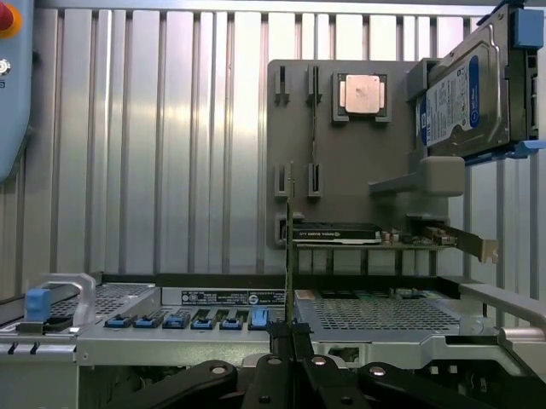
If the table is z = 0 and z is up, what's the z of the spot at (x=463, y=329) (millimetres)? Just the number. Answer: 154
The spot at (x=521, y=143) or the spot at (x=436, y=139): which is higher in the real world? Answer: spot at (x=521, y=143)
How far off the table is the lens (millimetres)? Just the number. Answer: 387
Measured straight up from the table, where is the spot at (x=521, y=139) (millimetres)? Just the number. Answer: 156
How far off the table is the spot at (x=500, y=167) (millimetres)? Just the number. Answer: 0
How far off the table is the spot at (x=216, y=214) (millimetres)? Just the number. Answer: 0
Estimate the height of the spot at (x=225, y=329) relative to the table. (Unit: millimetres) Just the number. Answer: 147
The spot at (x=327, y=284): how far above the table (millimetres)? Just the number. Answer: 17
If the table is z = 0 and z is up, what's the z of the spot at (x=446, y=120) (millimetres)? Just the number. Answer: 79
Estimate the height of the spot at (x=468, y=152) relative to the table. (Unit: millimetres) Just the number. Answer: 110
